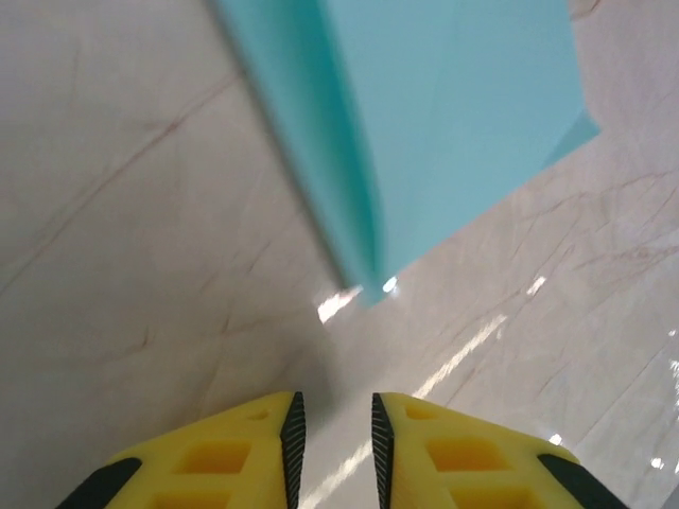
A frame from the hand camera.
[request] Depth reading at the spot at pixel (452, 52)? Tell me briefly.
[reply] Roughly 97 millimeters from the viewpoint.
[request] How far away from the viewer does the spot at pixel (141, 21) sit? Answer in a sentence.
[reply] I'd say 67 millimeters.
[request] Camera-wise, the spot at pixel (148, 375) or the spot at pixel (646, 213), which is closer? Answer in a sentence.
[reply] The spot at pixel (148, 375) sits closer.
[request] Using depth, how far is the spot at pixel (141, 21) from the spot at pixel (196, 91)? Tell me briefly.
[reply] roughly 13 millimeters
